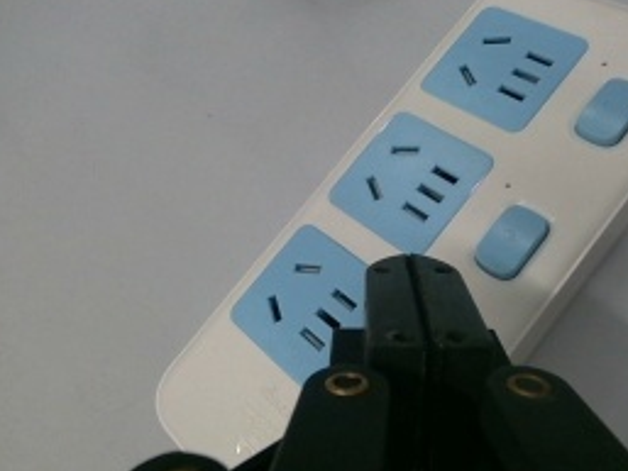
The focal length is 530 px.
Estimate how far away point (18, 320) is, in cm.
21.0
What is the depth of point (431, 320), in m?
0.080
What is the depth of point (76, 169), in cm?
23.1
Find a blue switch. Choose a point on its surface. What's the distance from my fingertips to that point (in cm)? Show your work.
Where the fingertips would meet: at (395, 289), depth ≈ 11.2 cm
Blue switch: at (511, 242), depth ≈ 12.6 cm
Forward = object depth - fingertip depth = 12.6 - 11.2 = 1.4 cm
Right of the fingertips ≈ 2.9 cm
Down from the fingertips ≈ -1.0 cm
Total distance = sqrt(forward^2 + right^2 + down^2) = sqrt(1.4^2 + 2.9^2 + (-1.0)^2) = 3.4 cm
